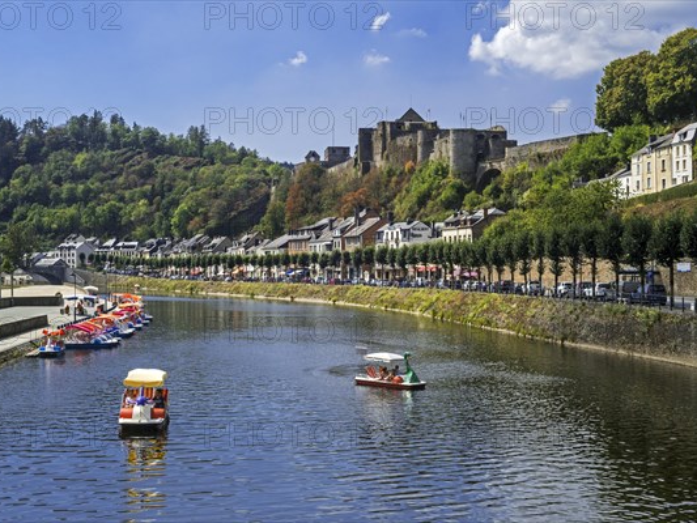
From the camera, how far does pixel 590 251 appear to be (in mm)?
66058

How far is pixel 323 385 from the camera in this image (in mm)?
45548

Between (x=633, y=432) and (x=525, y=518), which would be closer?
(x=525, y=518)

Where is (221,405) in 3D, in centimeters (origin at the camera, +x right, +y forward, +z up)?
(-537, 3947, -611)

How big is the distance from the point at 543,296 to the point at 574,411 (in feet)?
105

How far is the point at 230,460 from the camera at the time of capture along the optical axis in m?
29.5

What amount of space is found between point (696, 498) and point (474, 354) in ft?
101

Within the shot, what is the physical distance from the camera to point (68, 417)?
36.5 m

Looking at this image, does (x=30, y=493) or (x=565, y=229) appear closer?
(x=30, y=493)

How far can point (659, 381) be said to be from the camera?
44.1 metres

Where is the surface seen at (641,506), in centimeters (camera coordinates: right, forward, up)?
(788, 2530, -659)

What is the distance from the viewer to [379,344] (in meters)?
62.9

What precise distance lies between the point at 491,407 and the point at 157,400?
45.0ft

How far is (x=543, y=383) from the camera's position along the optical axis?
1761 inches

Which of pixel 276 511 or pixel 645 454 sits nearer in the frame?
pixel 276 511

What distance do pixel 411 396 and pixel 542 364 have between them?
11847 millimetres

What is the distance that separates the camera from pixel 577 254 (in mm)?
68867

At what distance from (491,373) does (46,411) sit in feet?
73.4

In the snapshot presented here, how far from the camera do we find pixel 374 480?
27.6 metres

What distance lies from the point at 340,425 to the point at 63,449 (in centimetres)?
1023

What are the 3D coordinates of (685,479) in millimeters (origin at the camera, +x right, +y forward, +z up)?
(10001, 27914, -6456)

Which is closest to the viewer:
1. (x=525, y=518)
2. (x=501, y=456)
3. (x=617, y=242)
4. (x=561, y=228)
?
(x=525, y=518)

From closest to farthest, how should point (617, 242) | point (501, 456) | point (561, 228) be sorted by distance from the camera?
point (501, 456), point (617, 242), point (561, 228)
